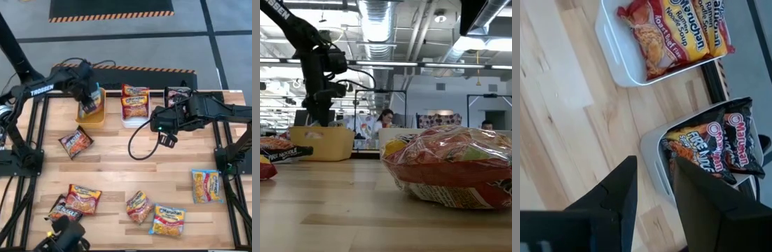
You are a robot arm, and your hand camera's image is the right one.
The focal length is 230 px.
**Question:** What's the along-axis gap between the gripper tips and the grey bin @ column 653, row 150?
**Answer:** 8.6 in

